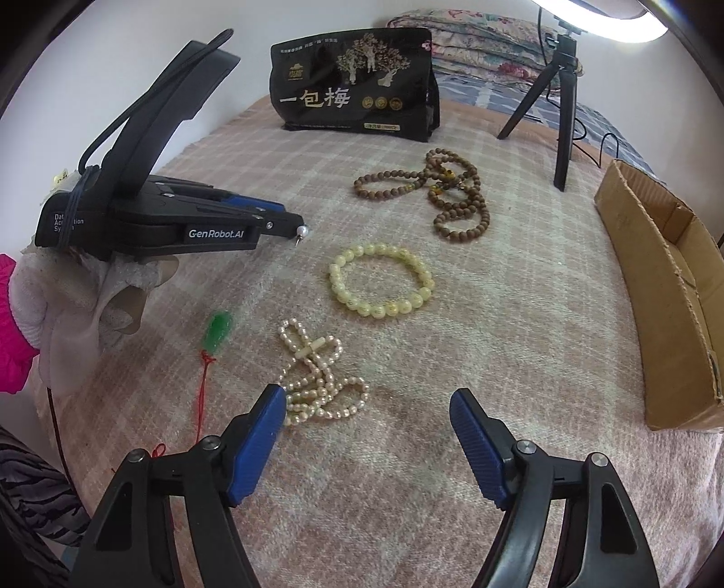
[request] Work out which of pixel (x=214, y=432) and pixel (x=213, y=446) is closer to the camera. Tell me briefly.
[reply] Going with pixel (x=213, y=446).
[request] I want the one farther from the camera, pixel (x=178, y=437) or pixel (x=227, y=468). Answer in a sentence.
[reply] Pixel (x=178, y=437), it's more distant.
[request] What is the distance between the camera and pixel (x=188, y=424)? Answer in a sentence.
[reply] It's roughly 5.1 inches from the lens.
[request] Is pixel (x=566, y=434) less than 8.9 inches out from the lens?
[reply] Yes.
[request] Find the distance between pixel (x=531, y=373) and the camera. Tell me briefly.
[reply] Close to 5.1 inches.
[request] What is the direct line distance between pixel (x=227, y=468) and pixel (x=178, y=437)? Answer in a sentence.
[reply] It's about 3.7 inches.
